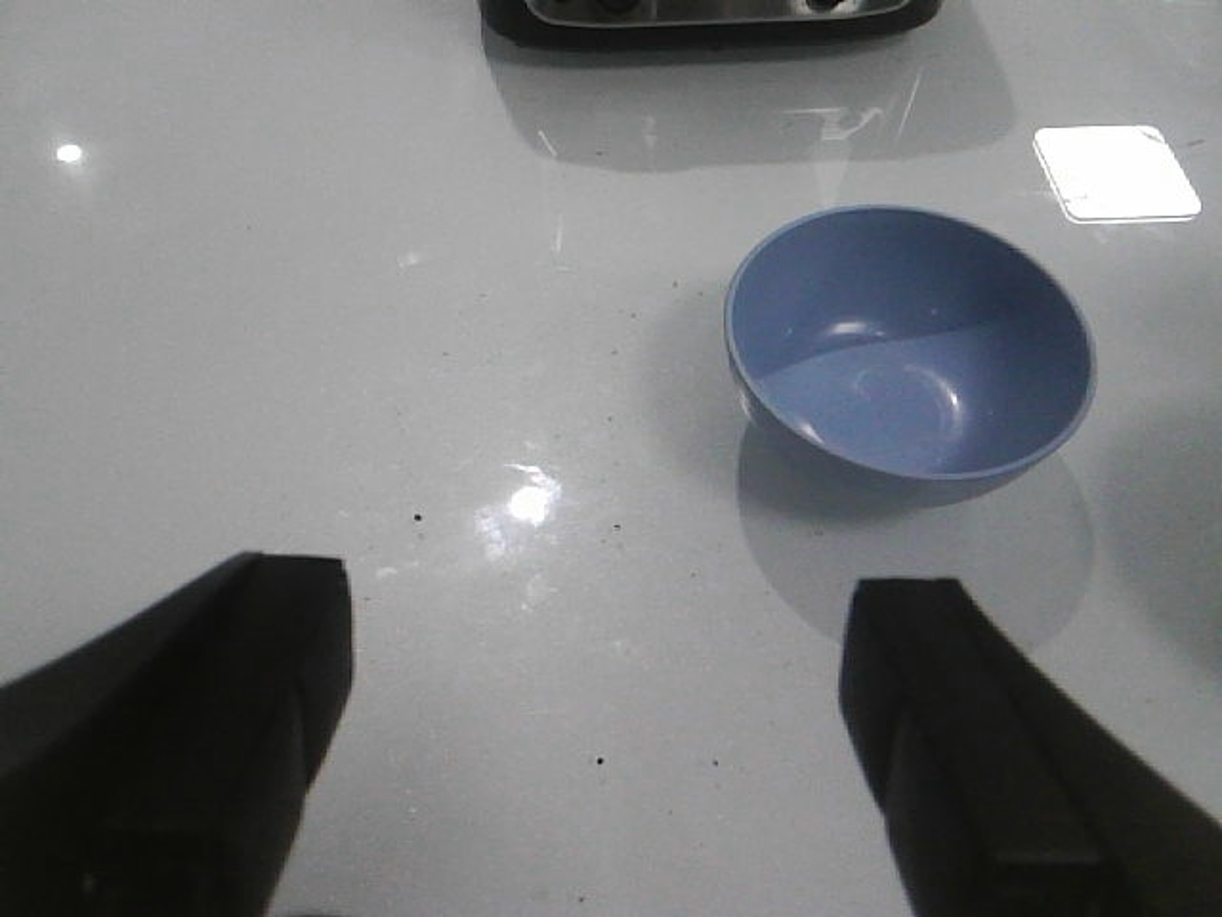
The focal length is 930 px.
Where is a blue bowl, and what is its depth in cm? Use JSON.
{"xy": [909, 354], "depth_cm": 40.5}
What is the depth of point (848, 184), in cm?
47.8
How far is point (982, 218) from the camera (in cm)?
46.2
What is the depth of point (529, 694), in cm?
32.0
